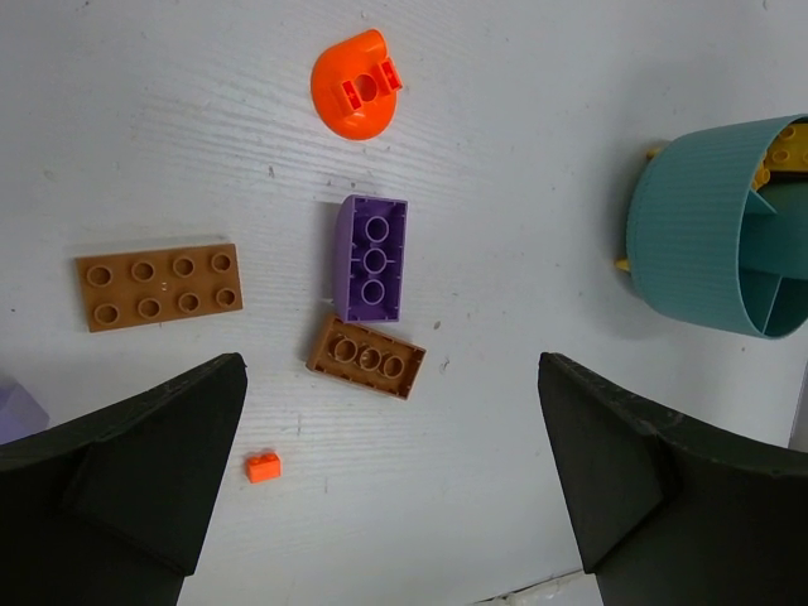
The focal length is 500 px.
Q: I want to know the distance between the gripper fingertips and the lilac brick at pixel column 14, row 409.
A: 15 cm
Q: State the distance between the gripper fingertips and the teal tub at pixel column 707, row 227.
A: 26 cm
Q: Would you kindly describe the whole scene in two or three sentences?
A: Several plastic toy building pieces in brown, purple and orange are spread over a pale surface. A teal container with yellow pieces inside lies on the right, and a purple object is partly visible at the left edge. Two dark gripper fingers reach in from the lower corners.
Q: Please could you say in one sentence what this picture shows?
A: It shows a gripper's view of colourful toy building pieces and a teal container on a light surface.
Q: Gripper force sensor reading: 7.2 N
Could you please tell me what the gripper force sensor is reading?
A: 7.2 N
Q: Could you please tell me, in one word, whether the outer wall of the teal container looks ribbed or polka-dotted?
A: Ribbed
